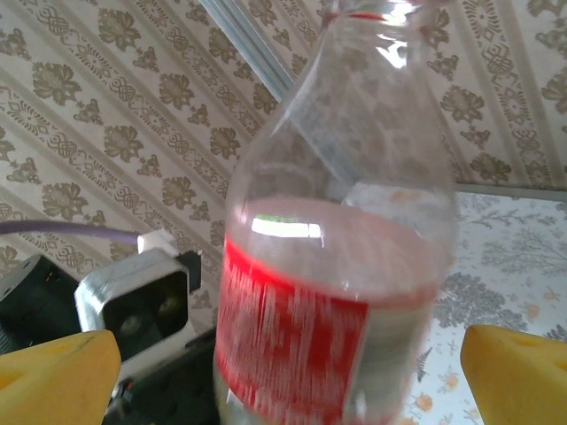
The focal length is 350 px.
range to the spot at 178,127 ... 67.3 cm
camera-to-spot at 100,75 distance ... 59.3 cm
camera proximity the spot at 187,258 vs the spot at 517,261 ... the spot at 187,258
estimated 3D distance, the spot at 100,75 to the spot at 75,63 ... 3.9 cm
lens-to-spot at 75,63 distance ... 57.2 cm
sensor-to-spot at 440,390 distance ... 42.9 cm
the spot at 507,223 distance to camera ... 52.1 cm
